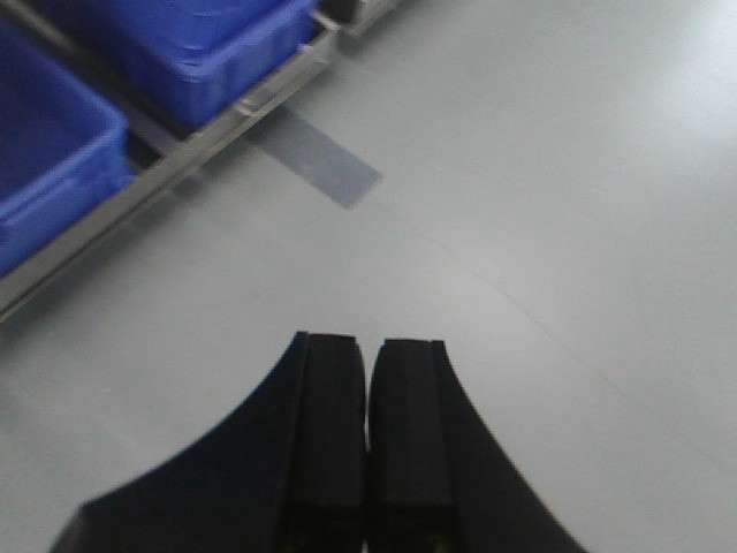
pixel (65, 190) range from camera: 79.3 cm.
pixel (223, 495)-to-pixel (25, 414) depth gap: 86.9 cm.
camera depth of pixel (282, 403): 9.9 cm.
